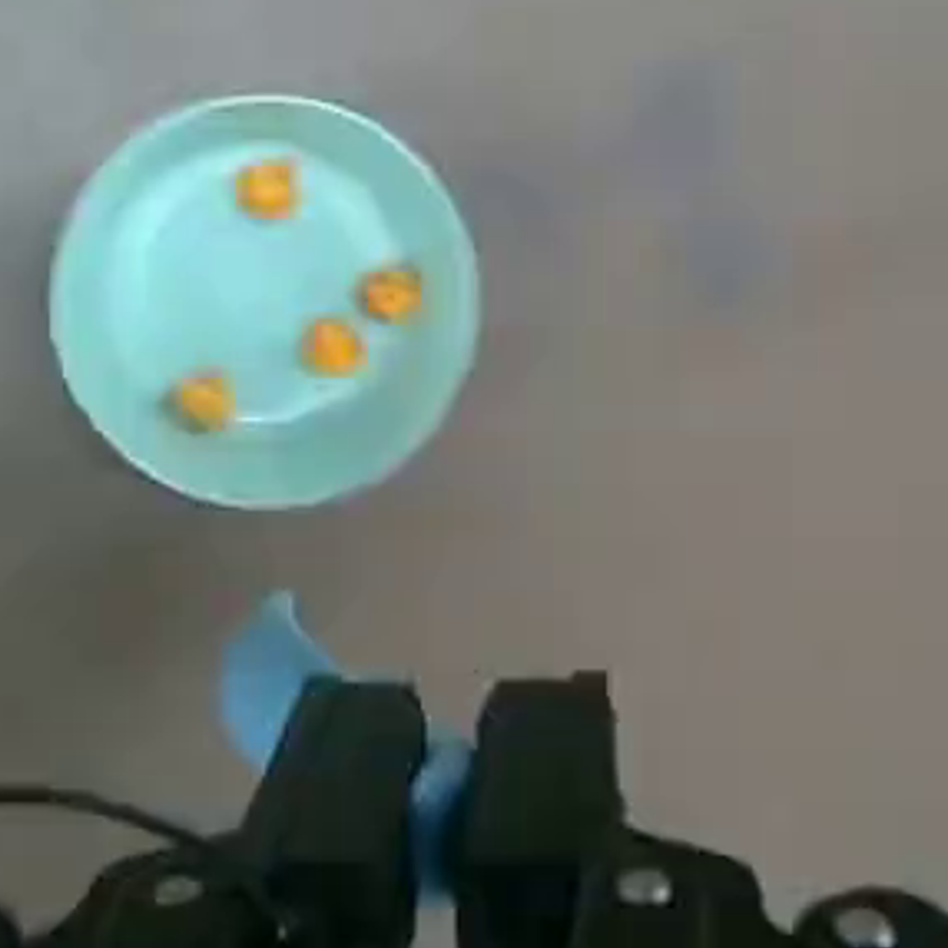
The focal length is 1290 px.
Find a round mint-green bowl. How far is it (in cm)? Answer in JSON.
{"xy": [263, 299], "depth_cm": 41.0}
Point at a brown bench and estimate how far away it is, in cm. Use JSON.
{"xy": [860, 31], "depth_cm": 46.7}
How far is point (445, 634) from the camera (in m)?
0.45
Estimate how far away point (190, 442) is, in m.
0.39
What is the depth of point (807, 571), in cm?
49.1
